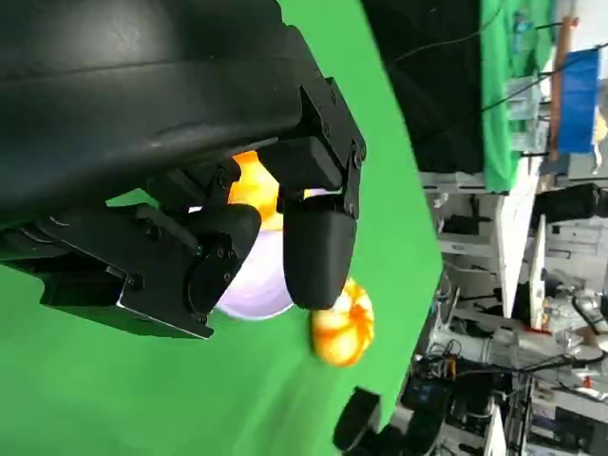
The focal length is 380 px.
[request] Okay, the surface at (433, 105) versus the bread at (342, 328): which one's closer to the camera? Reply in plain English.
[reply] Weighing the surface at (433, 105) against the bread at (342, 328) for camera distance, the nearer is the bread at (342, 328).
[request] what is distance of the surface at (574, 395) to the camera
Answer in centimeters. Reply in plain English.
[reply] The surface at (574, 395) has a depth from the camera of 246.8 cm.
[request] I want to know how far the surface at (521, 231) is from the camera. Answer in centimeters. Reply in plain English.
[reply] The distance between the lens and the surface at (521, 231) is 141.3 cm.
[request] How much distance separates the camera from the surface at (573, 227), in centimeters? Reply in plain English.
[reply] The surface at (573, 227) has a depth from the camera of 565.6 cm.
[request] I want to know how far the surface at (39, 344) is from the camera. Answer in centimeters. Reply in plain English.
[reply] Measured from the camera, the surface at (39, 344) is 21.9 cm away.
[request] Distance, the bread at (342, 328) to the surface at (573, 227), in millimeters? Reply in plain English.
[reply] The segment joining the bread at (342, 328) and the surface at (573, 227) has a length of 6582 mm.
